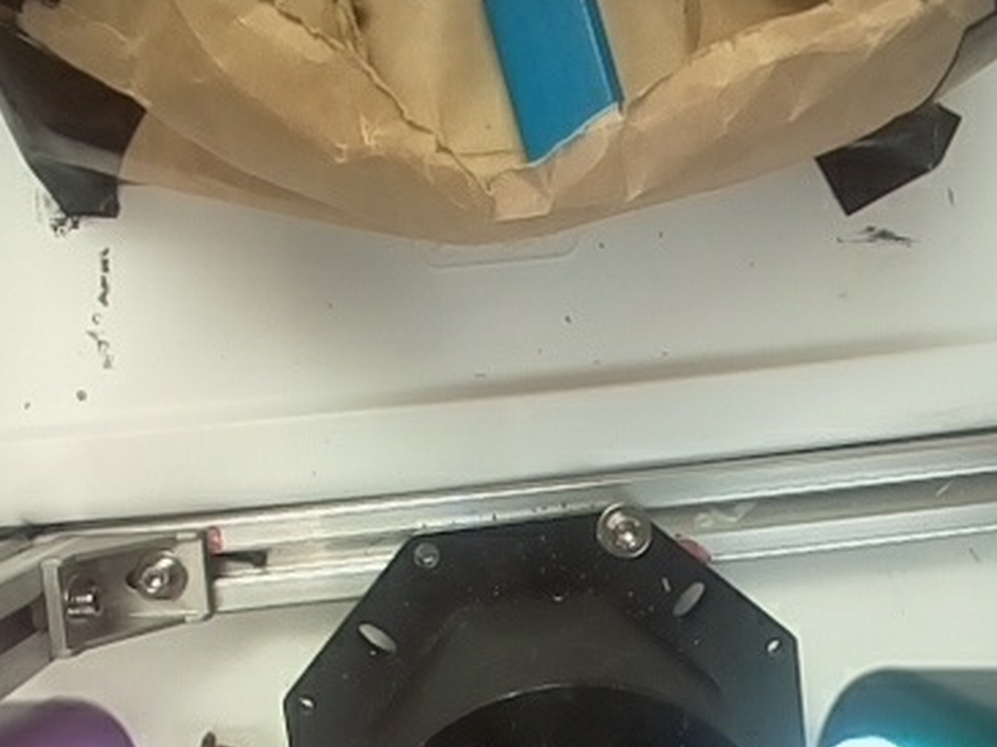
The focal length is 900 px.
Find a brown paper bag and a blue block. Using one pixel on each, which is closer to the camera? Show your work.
Brown paper bag: pixel (189, 4), depth ≈ 15.3 cm
Blue block: pixel (540, 6), depth ≈ 25.7 cm
Compare the depths: 15.3 < 25.7
Closer: brown paper bag
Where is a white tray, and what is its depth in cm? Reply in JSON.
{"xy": [172, 358], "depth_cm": 29.9}
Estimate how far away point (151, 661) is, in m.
0.31
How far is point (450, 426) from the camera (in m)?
0.29
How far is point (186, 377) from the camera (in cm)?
29.9
